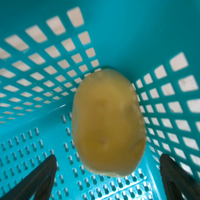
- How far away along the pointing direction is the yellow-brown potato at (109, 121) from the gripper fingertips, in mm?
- ~7 mm
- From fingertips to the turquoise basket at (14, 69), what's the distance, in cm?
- ~9.1 cm
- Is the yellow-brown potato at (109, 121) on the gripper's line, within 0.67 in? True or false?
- false
